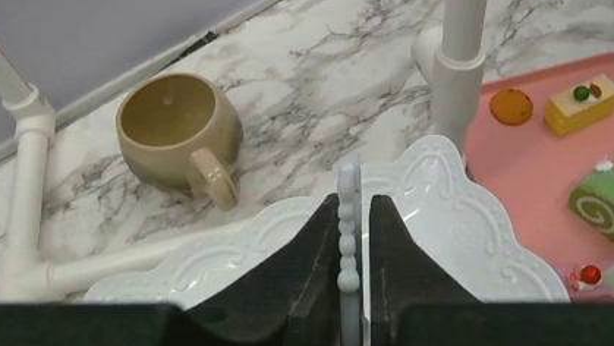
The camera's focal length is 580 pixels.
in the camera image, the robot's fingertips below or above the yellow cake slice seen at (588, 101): below
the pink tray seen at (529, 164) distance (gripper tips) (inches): 16
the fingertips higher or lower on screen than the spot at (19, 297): higher
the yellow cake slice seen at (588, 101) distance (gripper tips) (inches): 17
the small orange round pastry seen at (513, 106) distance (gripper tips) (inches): 17
